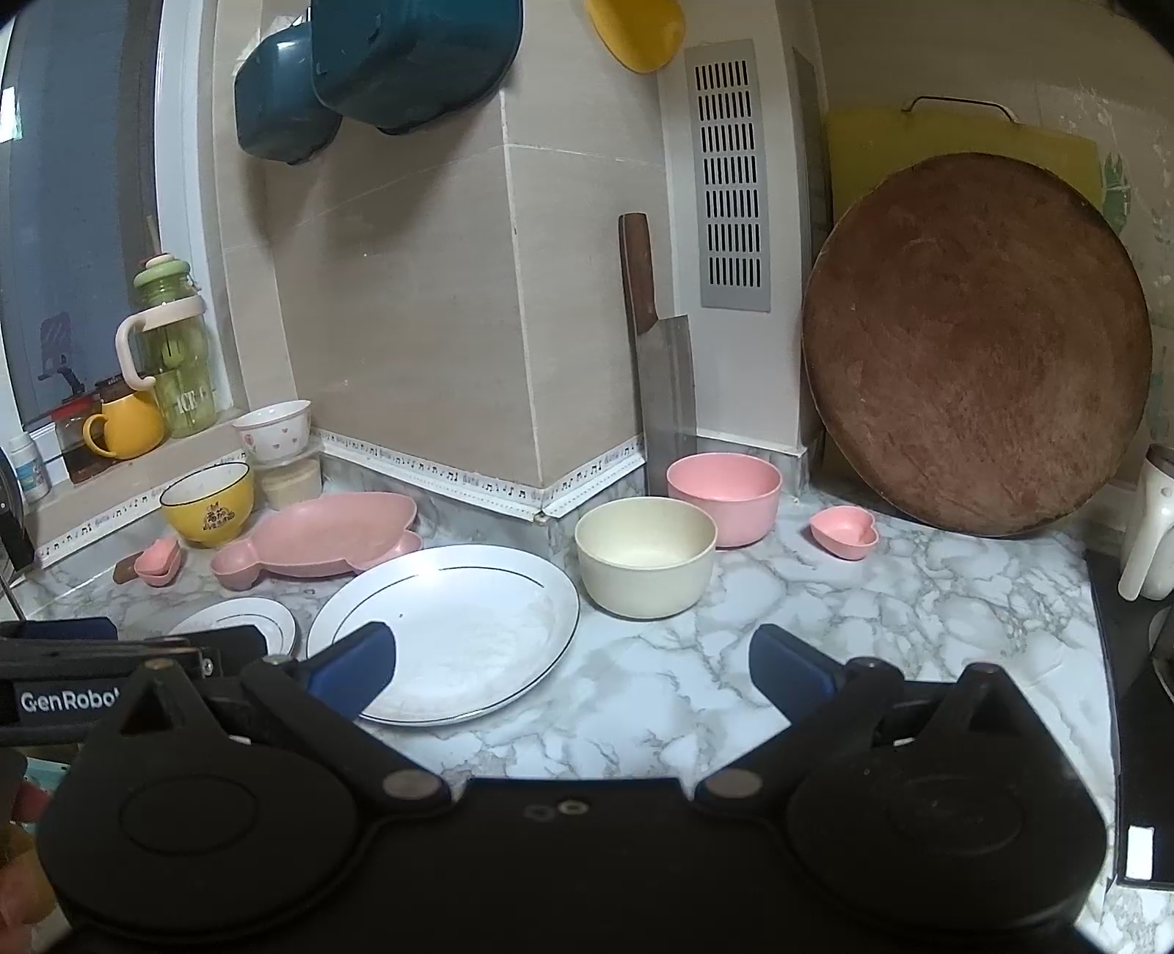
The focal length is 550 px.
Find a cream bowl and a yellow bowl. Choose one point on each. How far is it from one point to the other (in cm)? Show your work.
Cream bowl: at (646, 551), depth ≈ 48.2 cm
Yellow bowl: at (205, 505), depth ≈ 53.0 cm
Gap across the image ≈ 49.1 cm
Depth gap = 53.0 - 48.2 = 4.8 cm
Distance = sqrt(gap across the image^2 + depth gap^2) = sqrt(49.1^2 + 4.8^2) = 49.3 cm
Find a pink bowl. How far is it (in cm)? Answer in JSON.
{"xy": [739, 508], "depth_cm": 46.5}
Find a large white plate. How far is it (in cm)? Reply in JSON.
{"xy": [483, 621], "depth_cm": 42.1}
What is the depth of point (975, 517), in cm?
45.5
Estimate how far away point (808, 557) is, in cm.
47.2
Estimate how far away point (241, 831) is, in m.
0.042
